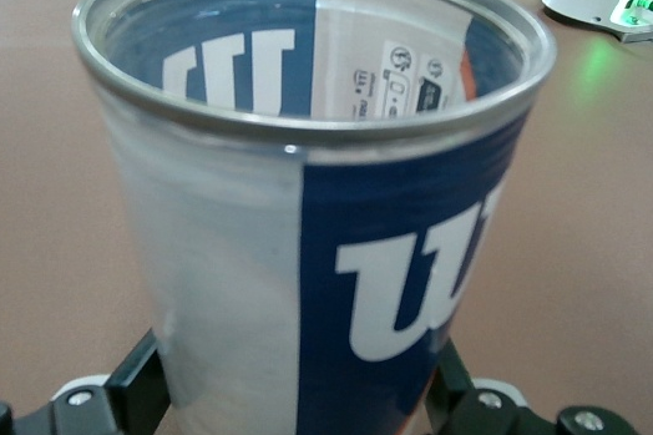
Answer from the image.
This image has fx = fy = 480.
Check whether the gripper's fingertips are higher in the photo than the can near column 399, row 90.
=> no
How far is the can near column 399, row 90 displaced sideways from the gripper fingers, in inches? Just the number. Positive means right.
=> 1.2
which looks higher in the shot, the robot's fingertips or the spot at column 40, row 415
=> the robot's fingertips
